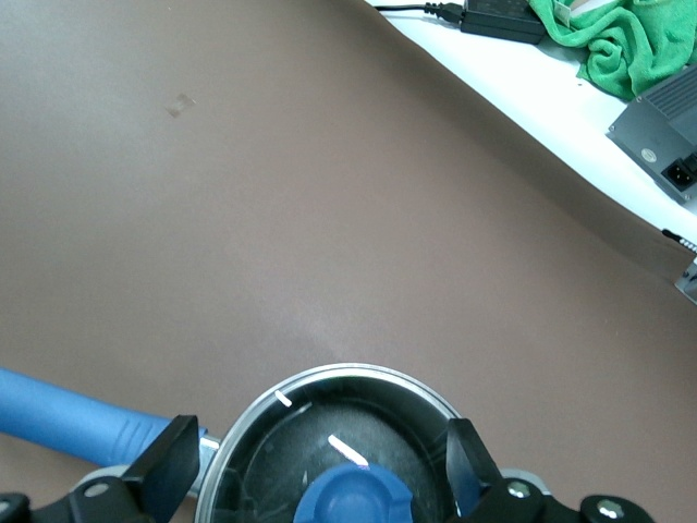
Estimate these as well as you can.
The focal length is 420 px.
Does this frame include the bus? No.
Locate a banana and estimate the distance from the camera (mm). The camera can't see the banana from here.
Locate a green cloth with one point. (623, 45)
